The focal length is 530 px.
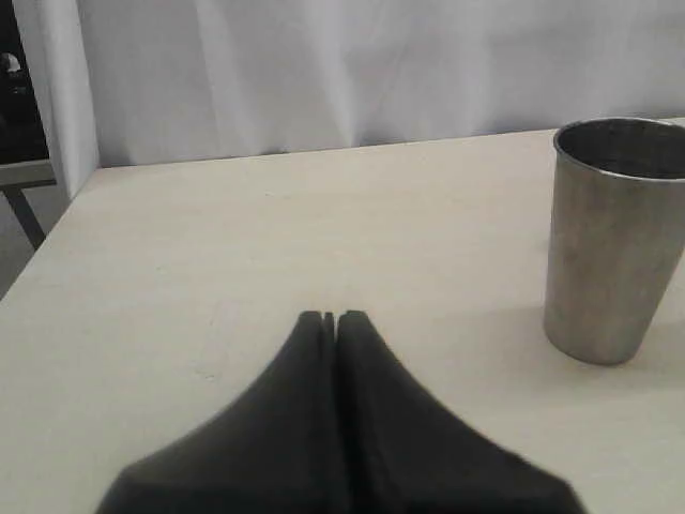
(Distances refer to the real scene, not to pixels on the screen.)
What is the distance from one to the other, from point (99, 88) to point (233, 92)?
156 millimetres

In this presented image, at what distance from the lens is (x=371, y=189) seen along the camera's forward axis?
591 millimetres

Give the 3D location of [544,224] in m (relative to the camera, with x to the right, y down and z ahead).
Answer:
(0.193, -0.008, 0.501)

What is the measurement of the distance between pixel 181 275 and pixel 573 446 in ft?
1.096

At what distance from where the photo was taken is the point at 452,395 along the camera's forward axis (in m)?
0.339

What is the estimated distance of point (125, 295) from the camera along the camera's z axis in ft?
1.497

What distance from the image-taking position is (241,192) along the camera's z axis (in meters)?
0.607

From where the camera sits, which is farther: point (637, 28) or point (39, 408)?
point (637, 28)

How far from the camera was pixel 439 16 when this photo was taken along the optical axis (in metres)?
0.628

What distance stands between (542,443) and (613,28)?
1.812ft

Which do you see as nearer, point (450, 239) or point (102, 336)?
point (102, 336)

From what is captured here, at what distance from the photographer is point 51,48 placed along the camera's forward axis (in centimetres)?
55.1

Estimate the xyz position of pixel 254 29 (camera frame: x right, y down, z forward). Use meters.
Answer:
(-0.099, -0.233, 0.608)

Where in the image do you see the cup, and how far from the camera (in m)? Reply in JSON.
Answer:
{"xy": [615, 239], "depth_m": 0.297}

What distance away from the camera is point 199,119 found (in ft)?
2.162

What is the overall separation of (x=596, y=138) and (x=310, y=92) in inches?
15.18

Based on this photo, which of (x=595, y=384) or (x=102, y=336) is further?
(x=102, y=336)

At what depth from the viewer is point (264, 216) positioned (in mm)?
554
